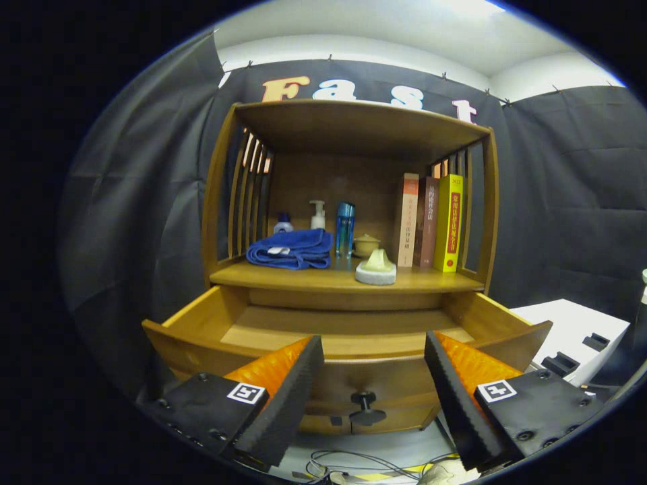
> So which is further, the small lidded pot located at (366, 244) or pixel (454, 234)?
The small lidded pot located at (366, 244) lies farther out.
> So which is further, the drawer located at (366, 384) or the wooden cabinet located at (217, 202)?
The wooden cabinet lies farther out.
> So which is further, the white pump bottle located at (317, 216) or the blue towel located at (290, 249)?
The white pump bottle lies farther out.
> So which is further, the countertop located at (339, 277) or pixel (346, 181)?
Pixel (346, 181) lies farther out.
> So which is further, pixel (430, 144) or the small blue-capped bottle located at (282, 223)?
The small blue-capped bottle located at (282, 223) lies farther out.
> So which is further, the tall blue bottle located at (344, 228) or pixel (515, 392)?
The tall blue bottle located at (344, 228) lies farther out.
